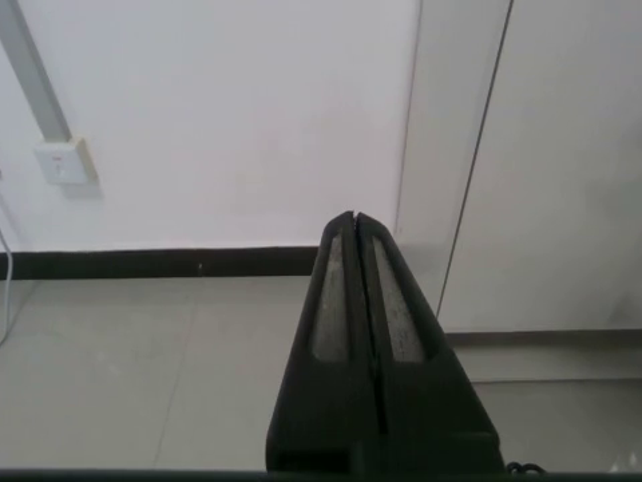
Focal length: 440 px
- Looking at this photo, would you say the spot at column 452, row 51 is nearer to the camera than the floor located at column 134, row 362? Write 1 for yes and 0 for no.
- 1
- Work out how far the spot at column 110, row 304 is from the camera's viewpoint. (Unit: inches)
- 34.4 in.
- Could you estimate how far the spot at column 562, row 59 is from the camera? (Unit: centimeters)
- 42.1 cm.
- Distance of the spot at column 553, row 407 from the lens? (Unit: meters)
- 0.748 m.
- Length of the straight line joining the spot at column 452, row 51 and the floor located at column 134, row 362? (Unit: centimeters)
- 72.7 cm.
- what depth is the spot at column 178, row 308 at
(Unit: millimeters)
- 872 mm.
